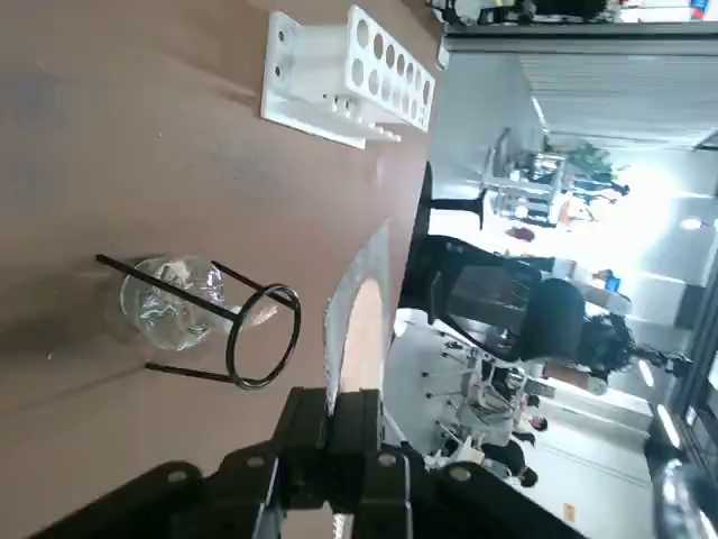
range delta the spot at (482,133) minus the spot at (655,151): -5 feet.
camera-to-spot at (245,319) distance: 1 foot.
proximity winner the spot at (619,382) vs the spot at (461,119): The spot at (461,119).
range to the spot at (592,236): 19 feet.
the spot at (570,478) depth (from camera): 18 feet.
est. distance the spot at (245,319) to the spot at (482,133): 14 feet.
